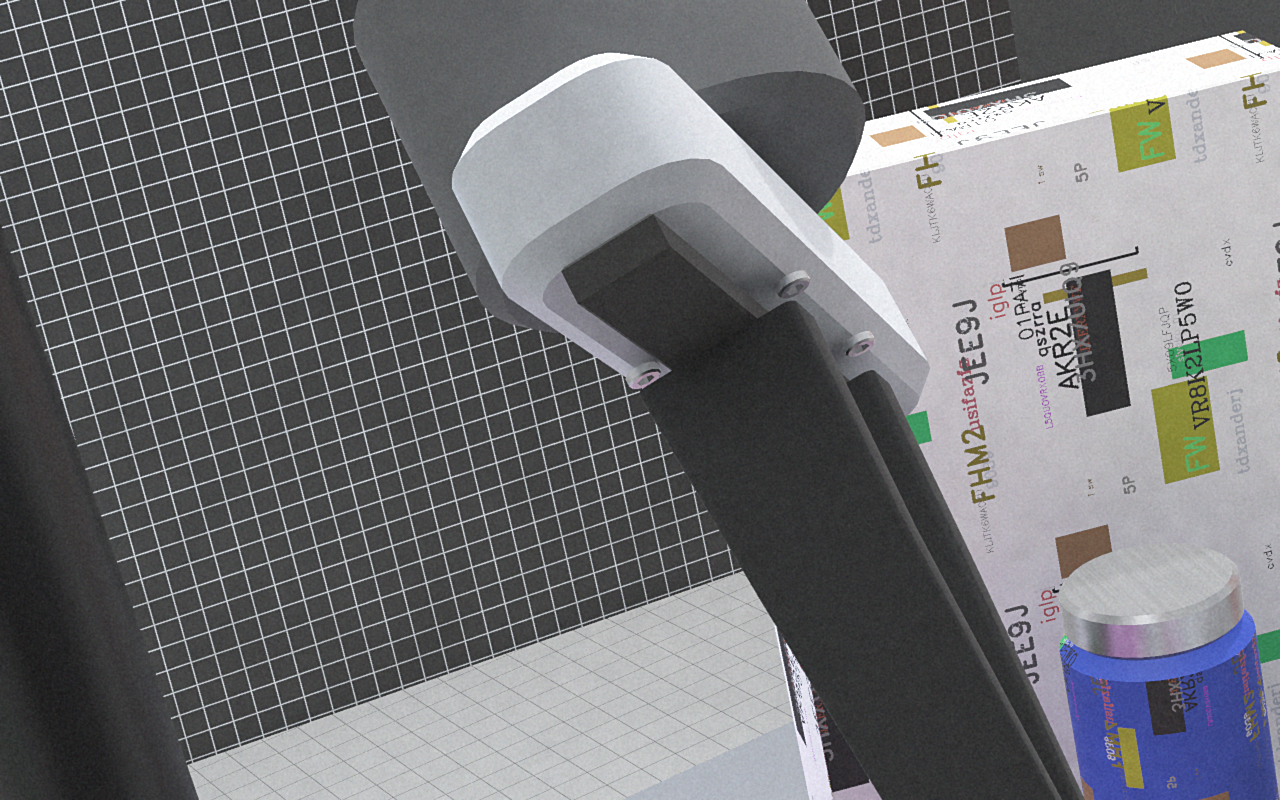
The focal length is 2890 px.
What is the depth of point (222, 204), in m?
3.045
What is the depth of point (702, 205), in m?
0.368
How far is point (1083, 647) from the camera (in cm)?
88.7
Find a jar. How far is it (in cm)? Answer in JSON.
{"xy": [1165, 678], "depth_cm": 87.3}
